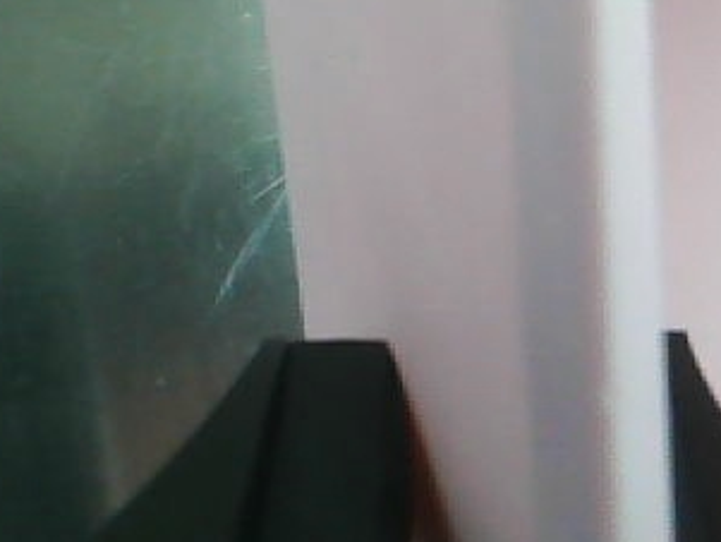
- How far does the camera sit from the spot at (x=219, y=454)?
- 0.092 meters from the camera.
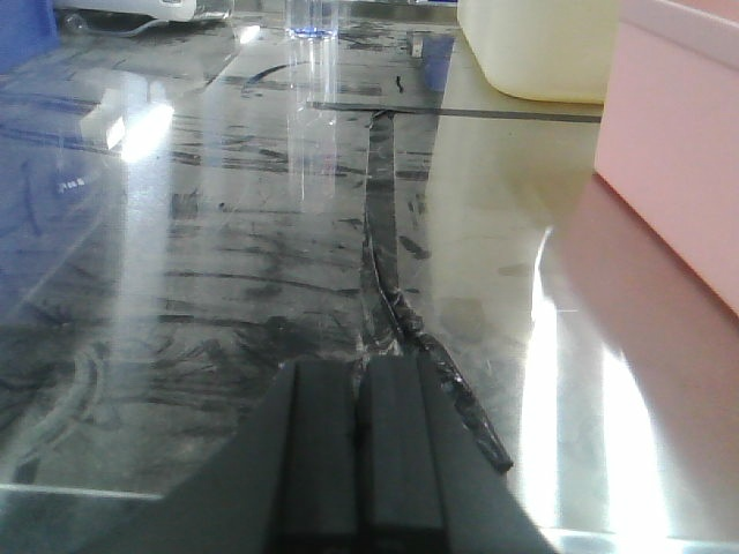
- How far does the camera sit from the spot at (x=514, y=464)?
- 0.166 meters from the camera.
